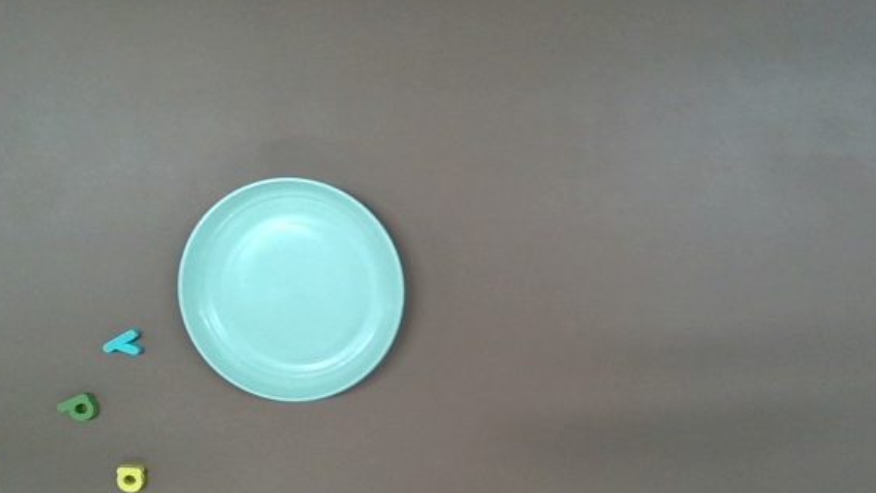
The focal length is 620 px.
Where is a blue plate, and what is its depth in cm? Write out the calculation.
Location: (290, 268)
Edges: (179, 289), (403, 289)
Size in the image = 403 - 179 = 224 px
True size ≈ 19.7 cm
Depth = focal length · true size / size in the image = 620 · 19.7 / 224 = 54.5 cm
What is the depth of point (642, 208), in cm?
54.8
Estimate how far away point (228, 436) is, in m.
0.59
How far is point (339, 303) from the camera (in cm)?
55.8
